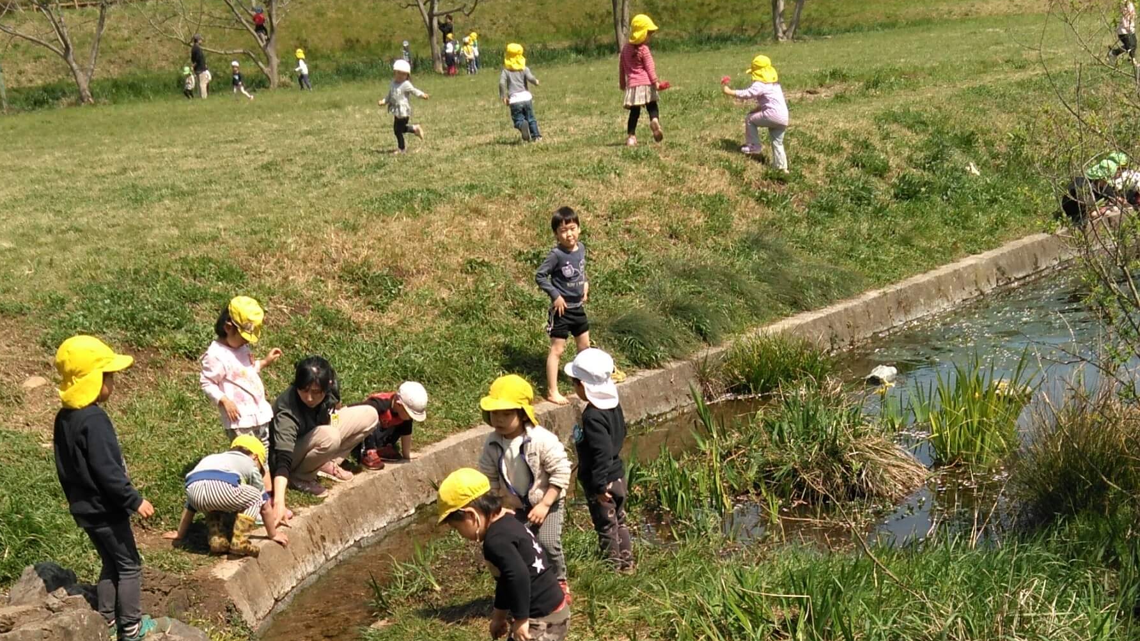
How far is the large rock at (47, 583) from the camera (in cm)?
650.8
